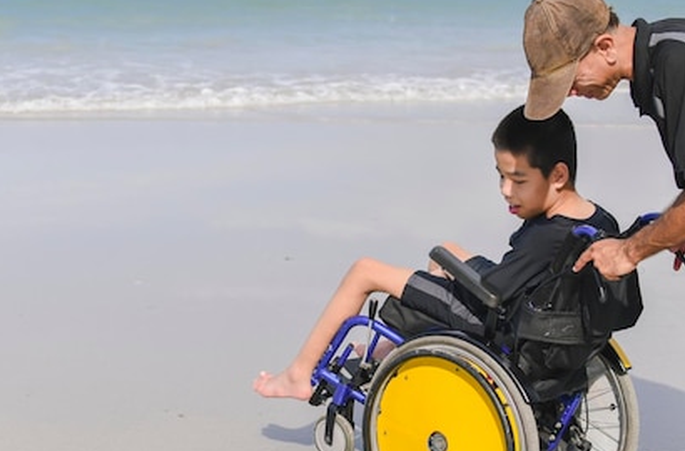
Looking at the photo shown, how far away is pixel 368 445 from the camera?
141 inches

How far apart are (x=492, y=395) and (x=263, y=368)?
1.68m

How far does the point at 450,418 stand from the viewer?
338 centimetres

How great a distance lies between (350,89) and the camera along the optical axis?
1049 centimetres

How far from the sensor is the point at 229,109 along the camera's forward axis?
31.5 ft

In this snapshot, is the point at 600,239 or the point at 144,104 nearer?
the point at 600,239

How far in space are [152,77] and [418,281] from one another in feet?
26.1

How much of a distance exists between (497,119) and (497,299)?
6.05 m

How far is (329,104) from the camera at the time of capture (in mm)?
9876

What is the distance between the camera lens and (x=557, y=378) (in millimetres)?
3391

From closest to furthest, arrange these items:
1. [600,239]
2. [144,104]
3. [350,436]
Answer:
[600,239], [350,436], [144,104]

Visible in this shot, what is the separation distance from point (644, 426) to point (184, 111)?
577cm

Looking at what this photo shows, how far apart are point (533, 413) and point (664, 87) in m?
1.01

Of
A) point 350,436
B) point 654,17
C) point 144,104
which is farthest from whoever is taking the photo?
point 654,17

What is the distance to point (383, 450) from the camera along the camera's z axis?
3.54 metres

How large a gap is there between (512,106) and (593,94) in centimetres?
690

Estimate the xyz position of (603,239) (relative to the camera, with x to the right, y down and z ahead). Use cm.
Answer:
(62, 3, 314)

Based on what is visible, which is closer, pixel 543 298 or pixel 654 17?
pixel 543 298

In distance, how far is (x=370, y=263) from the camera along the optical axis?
3617 millimetres

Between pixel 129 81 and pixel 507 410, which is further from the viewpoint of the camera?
pixel 129 81

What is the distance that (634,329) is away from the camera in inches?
206

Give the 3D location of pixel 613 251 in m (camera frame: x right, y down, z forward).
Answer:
(0.63, 0.06, 3.06)

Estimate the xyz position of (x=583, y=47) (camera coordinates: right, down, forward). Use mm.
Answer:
(543, -400, 2977)
